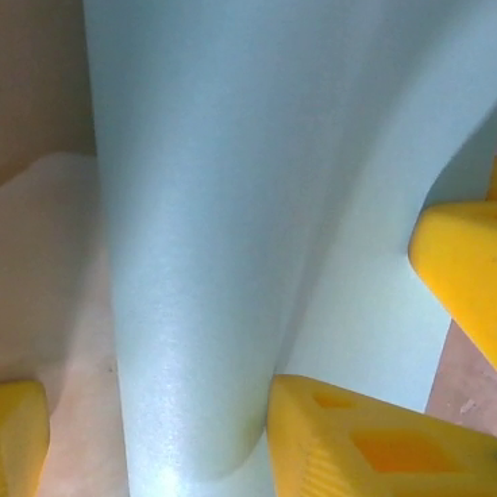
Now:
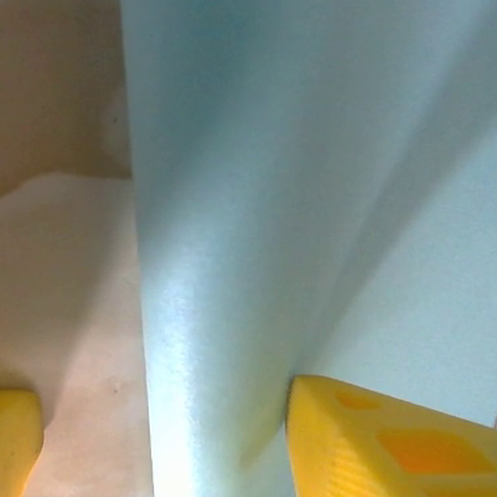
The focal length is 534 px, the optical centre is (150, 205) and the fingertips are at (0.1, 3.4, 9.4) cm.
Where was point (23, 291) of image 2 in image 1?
[28, 274]
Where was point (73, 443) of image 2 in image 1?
[75, 431]
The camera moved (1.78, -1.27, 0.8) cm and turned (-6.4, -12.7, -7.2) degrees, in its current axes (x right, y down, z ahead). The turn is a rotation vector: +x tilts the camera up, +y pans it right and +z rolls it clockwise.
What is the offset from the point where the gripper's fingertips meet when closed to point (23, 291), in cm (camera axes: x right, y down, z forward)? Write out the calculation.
In image 1: (28, 274)
Lens distortion: small
Without the rotation = (28, 274) rotated by (6.4, 12.7, 7.2) degrees = (145, 205)
Shift in x = 145 - 23 = 122 px
Pixels from centre = 145 - 150 = -5 px
Depth = (focal length * move right - pixels from centre * move ahead) / shift = (534 * 1.78 - (-5) * 0.8) / 122 = (950.52 - (-4)) / 122 = 954.52 / 122 = 7.8 cm
Right of the camera = (x - centre x) * depth / focal length = (23 - 150) * 7.8 / 534 = -1.9 cm
Down from the camera = (y - centre y) * depth / focal length = (291 - 205) * 7.8 / 534 = 1.3 cm
From the fingertips = (right, down, depth) - fingertips = (-1.9, 1.3, 7.8) - (0.1, 3.4, 9.4) = (-2.0, -2.1, -1.6) cm
If I closed now, would that point be between the fingertips? no
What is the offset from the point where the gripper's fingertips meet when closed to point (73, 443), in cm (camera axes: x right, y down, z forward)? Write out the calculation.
In image 1: (75, 431)
Lens distortion: small
Without the rotation = (75, 431) rotated by (6.4, 12.7, 7.2) degrees = (172, 358)
Shift in x = 172 - 73 = 99 px
Pixels from centre = 172 - 150 = 22 px
Depth = (focal length * move right - pixels from centre * move ahead) / shift = (534 * 1.78 - 22 * 0.8) / 99 = (950.52 - 17.6) / 99 = 932.92 / 99 = 9.4 cm
Right of the camera = (x - centre x) * depth / focal length = (73 - 150) * 9.4 / 534 = -1.4 cm
Down from the camera = (y - centre y) * depth / focal length = (443 - 205) * 9.4 / 534 = 4.2 cm
From the fingertips = (right, down, depth) - fingertips = (-1.4, 4.2, 9.4) - (0.1, 3.4, 9.4) = (-1.5, 0.8, 0.0) cm
If I closed now, would that point be between the fingertips? yes
